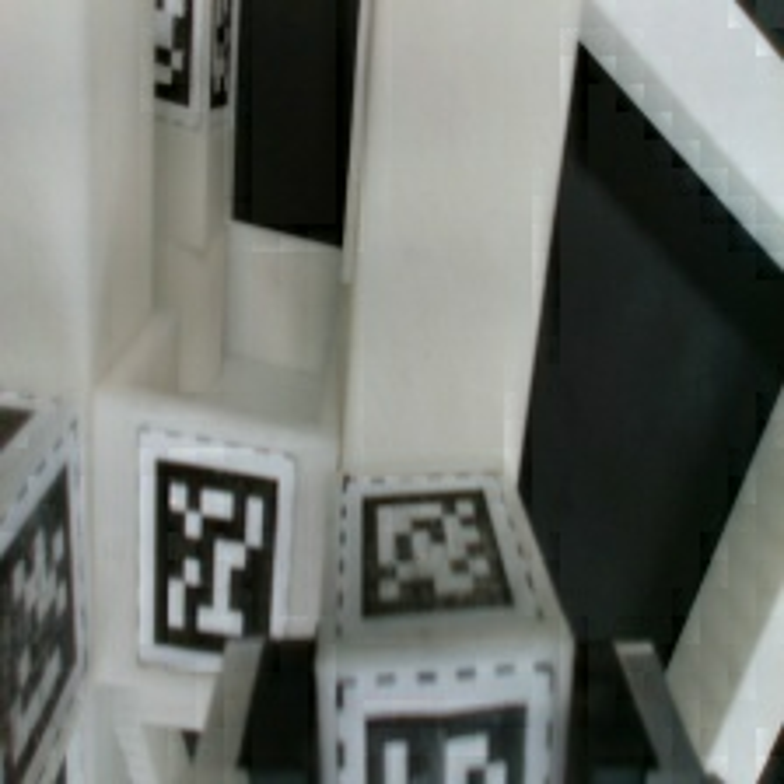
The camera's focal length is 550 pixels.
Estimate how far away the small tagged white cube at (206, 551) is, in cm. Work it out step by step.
Real span ≈ 2.3 cm
Edges: (141, 551), (288, 551)
Span in pixels = 288 − 141 = 147 px
Distance = focal length × real span / span in pixels = 550 × 2.3 / 147 = 8.6 cm
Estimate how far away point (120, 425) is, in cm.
8.0
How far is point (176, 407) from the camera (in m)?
0.085
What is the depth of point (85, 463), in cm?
7.9
